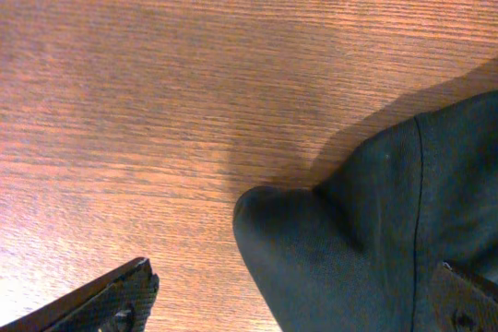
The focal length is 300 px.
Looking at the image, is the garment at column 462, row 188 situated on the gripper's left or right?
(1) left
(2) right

2

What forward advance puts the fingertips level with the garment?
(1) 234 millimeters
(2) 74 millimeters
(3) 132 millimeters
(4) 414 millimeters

2

